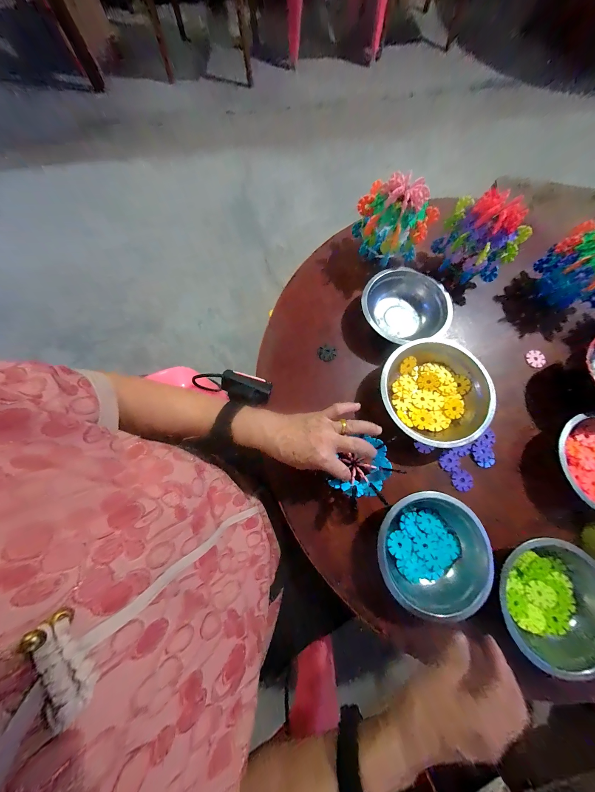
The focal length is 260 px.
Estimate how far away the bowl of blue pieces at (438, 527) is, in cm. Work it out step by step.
Edges: (435, 491), (435, 621)
Actual size ≈ 17.4 cm
Size in pixels = 621 - 491 = 130 px
Depth = focal length * actual size / size in pixels = 260 * 17.4 / 130 = 34.8 cm
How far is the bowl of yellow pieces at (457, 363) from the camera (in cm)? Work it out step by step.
Edges: (380, 393), (496, 393)
Actual size ≈ 18.1 cm
Size in pixels = 496 - 380 = 116 px
Depth = focal length * actual size / size in pixels = 260 * 18.1 / 116 = 40.6 cm
